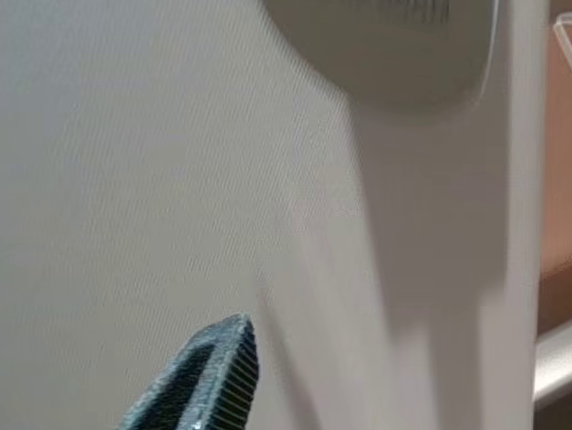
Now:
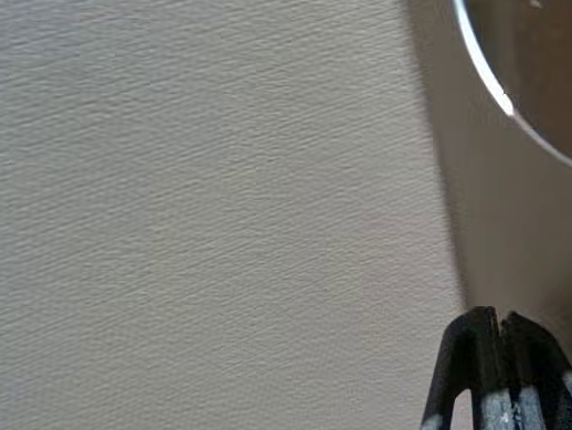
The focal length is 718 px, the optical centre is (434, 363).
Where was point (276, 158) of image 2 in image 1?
out of view
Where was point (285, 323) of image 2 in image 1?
out of view
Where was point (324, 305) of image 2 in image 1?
out of view
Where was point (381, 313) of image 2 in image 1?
out of view
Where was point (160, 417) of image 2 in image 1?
out of view
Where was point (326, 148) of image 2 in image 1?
out of view
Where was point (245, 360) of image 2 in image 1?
out of view
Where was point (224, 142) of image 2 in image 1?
out of view
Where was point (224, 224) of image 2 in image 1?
out of view
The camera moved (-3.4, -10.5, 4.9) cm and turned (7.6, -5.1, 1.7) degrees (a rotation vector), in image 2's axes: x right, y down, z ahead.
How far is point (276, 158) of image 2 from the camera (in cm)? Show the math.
Match in image 1: out of view, so can't triangulate
Depth ≈ 14.6 cm
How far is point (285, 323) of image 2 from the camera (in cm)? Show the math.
Match in image 1: out of view, so can't triangulate
Depth ≈ 16.5 cm
